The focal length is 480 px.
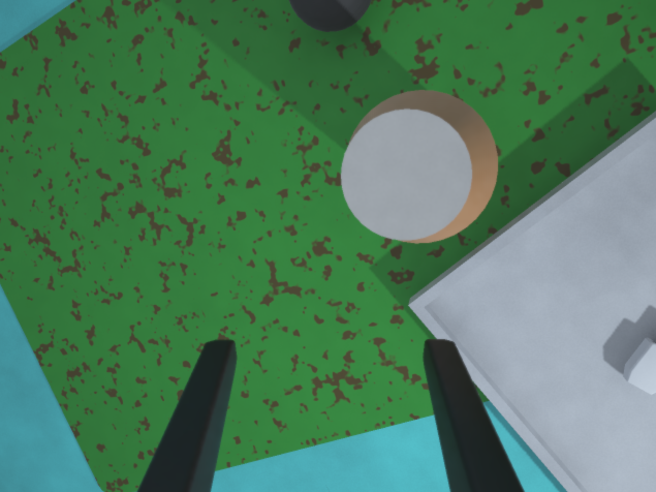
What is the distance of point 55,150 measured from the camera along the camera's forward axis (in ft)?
1.030

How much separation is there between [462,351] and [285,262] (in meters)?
0.112

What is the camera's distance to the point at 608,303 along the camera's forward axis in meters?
0.246

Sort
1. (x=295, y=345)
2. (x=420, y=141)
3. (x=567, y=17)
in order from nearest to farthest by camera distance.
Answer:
(x=420, y=141), (x=567, y=17), (x=295, y=345)

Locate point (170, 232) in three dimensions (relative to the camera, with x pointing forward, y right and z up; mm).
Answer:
(304, -99, 9)

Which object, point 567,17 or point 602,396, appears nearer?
point 567,17

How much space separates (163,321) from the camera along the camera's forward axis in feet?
1.045

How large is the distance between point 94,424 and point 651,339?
35.8cm

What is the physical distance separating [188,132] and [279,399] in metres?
0.174

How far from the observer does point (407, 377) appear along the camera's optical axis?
28.4 cm

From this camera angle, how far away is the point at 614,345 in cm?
24.9

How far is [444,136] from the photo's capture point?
108 mm

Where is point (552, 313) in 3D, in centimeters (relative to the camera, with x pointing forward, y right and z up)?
(25.4, 11.8, -3.6)

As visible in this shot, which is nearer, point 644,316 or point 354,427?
point 644,316

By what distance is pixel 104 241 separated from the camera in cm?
31.8

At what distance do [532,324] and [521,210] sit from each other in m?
0.061

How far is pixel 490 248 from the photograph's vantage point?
0.245 m
